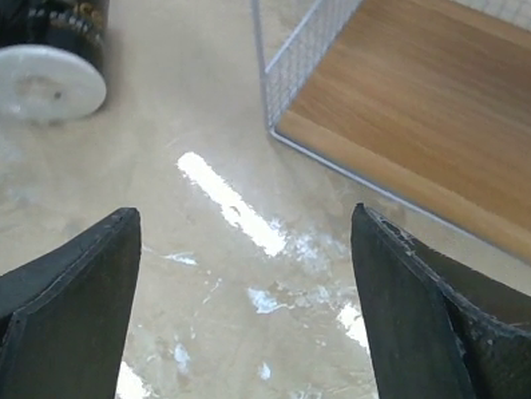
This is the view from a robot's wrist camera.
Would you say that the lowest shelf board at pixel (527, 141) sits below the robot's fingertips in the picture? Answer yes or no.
No.

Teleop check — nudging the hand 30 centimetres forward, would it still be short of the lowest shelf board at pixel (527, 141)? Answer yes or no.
No.

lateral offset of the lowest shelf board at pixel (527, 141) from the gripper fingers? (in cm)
21.4 centimetres right, more or less.

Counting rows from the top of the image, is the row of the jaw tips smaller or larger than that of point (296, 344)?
The row number is smaller for the jaw tips.

